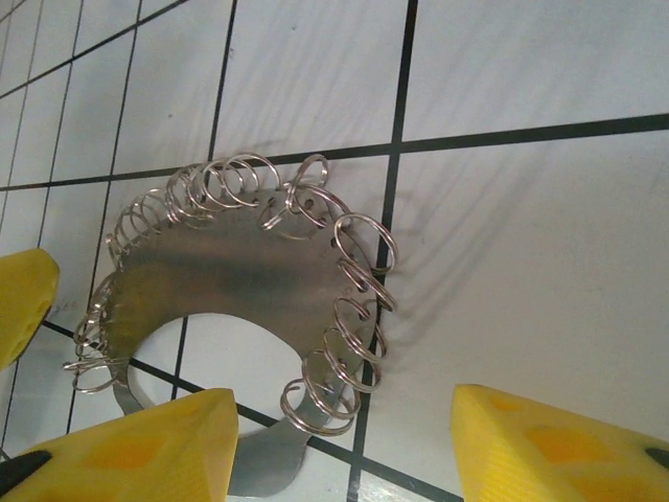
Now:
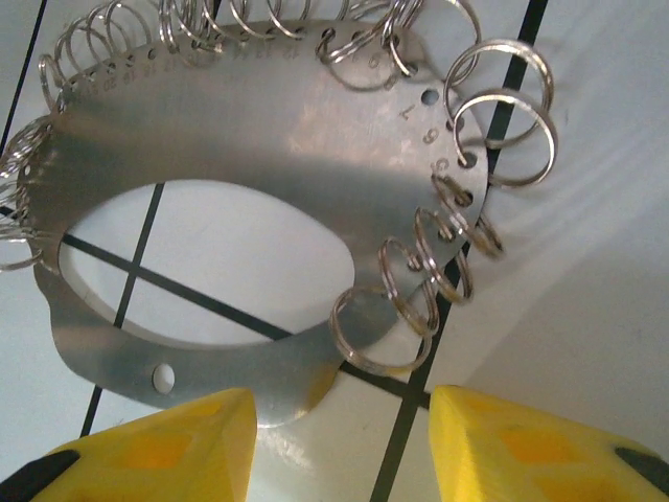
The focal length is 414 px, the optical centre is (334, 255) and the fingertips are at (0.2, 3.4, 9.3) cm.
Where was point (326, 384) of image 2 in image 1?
[300, 458]
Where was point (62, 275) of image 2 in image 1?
[130, 389]
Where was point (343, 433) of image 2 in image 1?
[315, 496]
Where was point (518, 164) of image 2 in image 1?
[394, 286]
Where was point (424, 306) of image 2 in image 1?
[351, 392]
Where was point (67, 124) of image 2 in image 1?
[125, 279]
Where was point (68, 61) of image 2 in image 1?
[122, 236]
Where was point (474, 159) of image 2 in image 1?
[366, 285]
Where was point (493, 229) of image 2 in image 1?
[384, 336]
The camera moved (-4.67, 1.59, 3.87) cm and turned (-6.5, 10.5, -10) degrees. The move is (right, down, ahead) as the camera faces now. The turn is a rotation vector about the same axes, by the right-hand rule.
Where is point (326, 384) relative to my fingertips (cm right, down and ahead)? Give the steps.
Same point in image 1: (300, 458)
Lens distortion: small
Corrected for the turn = (300, 458) rotated by (6.5, -10.5, 10) degrees = (194, 394)
Shift in x = 194 - 326 = -132 px
Pixels from centre = 194 - 334 = -140 px
Depth = (focal length * move right - pixels from centre * move ahead) / shift = (414 * (-4.67) - (-140) * 3.87) / (-132) = (-1933.38 - (-541.8)) / (-132) = -1391.58 / (-132) = 10.5 cm
Right of the camera = (x - centre x) * depth / focal length = (326 - 334) * 10.5 / 414 = -0.2 cm
Down from the camera = (y - centre y) * depth / focal length = (384 - 255) * 10.5 / 414 = 3.3 cm
Offset = (right, down, depth) - fingertips = (-0.2, 3.3, 10.5) - (0.2, 3.4, 9.3) = (-0.4, -0.1, 1.2) cm
Between the fingers? maybe
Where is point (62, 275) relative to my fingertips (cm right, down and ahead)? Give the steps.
Same point in image 1: (130, 389)
Lens distortion: small
Corrected for the turn = (130, 389) rotated by (6.5, -10.5, 10) degrees = (14, 304)
Shift in x = 14 - 62 = -48 px
Pixels from centre = 14 - 334 = -320 px
Depth = (focal length * move right - pixels from centre * move ahead) / shift = (414 * (-4.67) - (-320) * 3.87) / (-48) = (-1933.38 - (-1238.4)) / (-48) = -694.98 / (-48) = 14.5 cm
Right of the camera = (x - centre x) * depth / focal length = (62 - 334) * 14.5 / 414 = -9.5 cm
Down from the camera = (y - centre y) * depth / focal length = (275 - 255) * 14.5 / 414 = 0.7 cm
Offset = (right, down, depth) - fingertips = (-9.5, 0.7, 14.5) - (0.2, 3.4, 9.3) = (-9.7, -2.7, 5.2) cm
Between the fingers? no
